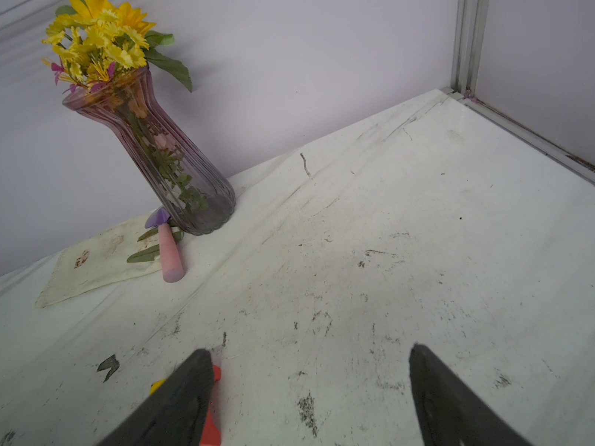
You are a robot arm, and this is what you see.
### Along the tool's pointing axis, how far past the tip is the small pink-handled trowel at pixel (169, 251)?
About 0.243 meters.

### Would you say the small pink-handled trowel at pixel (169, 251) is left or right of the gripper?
Left.

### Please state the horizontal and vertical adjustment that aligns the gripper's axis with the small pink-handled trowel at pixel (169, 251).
Left by 0.196 meters; down by 0.120 meters.

